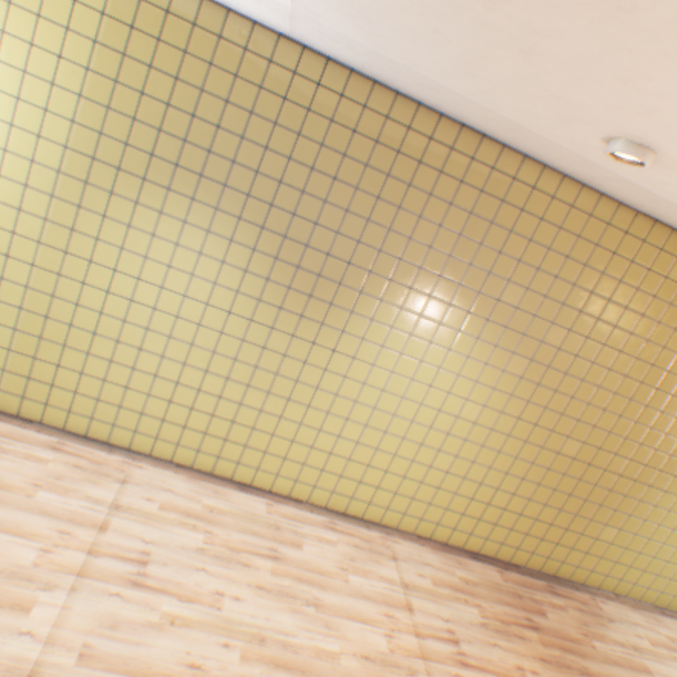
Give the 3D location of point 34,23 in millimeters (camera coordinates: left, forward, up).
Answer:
(2533, 3849, 2623)

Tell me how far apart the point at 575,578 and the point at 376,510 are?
2975mm

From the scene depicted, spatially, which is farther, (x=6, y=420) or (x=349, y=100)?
(x=6, y=420)

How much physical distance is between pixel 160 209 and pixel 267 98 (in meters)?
1.42

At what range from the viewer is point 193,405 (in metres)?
5.24

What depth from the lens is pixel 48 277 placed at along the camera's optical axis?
4591mm

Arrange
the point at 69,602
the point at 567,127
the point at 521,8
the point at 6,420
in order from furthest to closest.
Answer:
the point at 6,420 > the point at 69,602 > the point at 567,127 > the point at 521,8

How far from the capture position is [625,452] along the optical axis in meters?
6.12

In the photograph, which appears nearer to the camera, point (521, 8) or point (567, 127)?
point (521, 8)

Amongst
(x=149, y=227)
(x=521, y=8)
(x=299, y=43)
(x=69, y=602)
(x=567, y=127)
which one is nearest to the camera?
(x=521, y=8)

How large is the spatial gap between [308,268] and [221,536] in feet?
8.91

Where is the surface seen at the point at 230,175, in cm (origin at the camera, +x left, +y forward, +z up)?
(101, 446, 153)

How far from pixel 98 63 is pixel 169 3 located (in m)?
0.79

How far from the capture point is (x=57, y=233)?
4.46 meters

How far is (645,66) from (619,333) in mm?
4050

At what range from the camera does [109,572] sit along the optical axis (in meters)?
3.95

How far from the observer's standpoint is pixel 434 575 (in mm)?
5645

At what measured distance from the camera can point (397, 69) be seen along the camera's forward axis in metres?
3.69

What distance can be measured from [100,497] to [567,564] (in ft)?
18.9

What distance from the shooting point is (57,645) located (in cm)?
333

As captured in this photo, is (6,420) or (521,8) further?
(6,420)

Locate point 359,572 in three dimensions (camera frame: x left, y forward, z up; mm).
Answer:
(-202, 5173, -2362)

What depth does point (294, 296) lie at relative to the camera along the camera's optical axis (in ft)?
16.2
